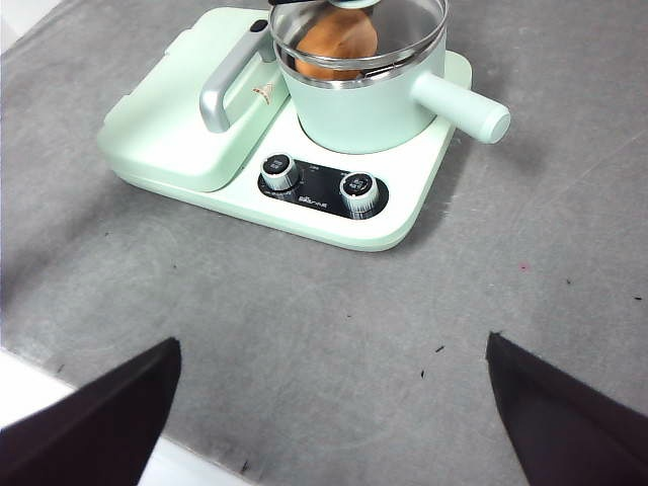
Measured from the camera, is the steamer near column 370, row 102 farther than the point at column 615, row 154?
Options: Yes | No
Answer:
No
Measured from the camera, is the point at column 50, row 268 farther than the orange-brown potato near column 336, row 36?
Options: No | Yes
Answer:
Yes
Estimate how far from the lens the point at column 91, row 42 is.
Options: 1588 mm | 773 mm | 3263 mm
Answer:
773 mm
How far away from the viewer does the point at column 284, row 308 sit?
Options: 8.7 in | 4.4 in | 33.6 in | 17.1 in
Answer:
17.1 in
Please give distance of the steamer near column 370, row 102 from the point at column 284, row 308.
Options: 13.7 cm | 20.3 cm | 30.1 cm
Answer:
20.3 cm
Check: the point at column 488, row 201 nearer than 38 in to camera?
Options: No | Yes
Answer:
Yes
